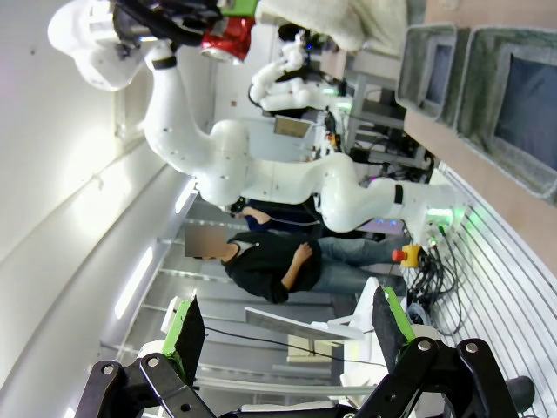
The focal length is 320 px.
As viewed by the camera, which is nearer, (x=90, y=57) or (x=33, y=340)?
(x=90, y=57)

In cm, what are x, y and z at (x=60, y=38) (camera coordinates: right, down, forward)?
(-32.0, -26.2, 33.8)

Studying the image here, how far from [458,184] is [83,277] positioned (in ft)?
9.306

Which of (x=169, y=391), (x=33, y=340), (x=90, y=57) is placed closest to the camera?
(x=169, y=391)

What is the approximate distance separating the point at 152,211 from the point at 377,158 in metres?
2.708

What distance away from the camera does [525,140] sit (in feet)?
1.302

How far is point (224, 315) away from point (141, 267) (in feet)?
3.747

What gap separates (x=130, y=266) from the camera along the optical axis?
3248mm

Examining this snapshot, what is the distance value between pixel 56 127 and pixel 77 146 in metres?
0.299

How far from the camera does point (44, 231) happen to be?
188.4cm

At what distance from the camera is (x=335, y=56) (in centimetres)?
216.8

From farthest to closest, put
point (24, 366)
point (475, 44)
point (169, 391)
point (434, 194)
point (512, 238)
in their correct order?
point (24, 366) > point (434, 194) > point (512, 238) > point (475, 44) > point (169, 391)

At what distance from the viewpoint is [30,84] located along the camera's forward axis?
1481mm

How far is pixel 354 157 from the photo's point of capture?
244.2 centimetres

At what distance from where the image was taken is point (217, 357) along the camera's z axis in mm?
3147

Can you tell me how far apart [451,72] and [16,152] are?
2.229m

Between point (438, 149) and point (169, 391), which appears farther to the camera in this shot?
point (438, 149)

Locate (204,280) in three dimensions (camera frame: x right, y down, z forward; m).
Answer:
(-0.928, 0.829, 3.954)

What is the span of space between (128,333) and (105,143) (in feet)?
6.162

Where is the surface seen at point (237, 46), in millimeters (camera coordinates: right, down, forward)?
(-42, -179, 304)

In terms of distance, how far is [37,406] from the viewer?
159.0cm

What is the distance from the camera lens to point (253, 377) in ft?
9.843

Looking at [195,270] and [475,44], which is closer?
[475,44]
